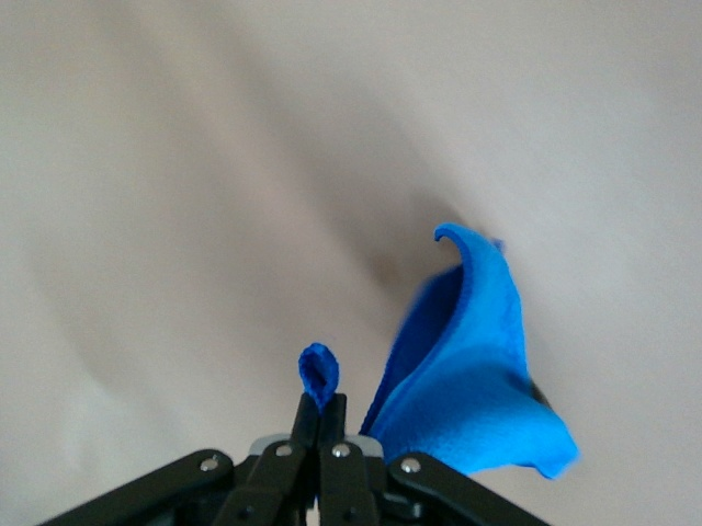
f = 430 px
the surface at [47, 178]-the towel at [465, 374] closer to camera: towel at [465, 374]
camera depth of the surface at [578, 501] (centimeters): 38.7
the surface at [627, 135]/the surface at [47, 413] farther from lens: surface at [47, 413]
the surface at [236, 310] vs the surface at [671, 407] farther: surface at [236, 310]
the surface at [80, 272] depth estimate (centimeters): 50.8
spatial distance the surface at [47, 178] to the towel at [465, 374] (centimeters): 53.2
